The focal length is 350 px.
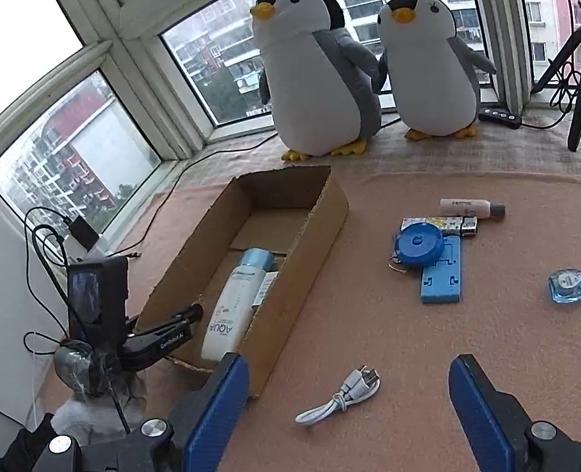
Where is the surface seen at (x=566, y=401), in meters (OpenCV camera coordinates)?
(0.200, 0.121, 0.177)

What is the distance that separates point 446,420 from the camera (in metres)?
0.219

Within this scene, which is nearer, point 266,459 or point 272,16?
point 266,459

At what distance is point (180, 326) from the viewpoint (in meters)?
0.334

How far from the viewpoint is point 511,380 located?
0.213m

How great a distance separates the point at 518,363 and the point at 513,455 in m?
0.214

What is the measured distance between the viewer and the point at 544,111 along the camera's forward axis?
407 mm

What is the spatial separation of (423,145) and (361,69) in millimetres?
145

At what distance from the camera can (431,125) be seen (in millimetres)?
450

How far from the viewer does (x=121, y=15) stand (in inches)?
23.05

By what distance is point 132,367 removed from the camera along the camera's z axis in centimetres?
28.0

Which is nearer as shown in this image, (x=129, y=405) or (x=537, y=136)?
(x=129, y=405)

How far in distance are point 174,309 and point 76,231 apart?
35.9 cm

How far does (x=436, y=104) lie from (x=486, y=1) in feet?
0.581

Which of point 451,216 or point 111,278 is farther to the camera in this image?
point 451,216

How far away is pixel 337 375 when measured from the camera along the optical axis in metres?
0.290

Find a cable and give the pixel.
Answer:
(339, 395)

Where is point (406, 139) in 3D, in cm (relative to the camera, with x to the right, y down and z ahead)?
(17.0, -14.9, 49.8)
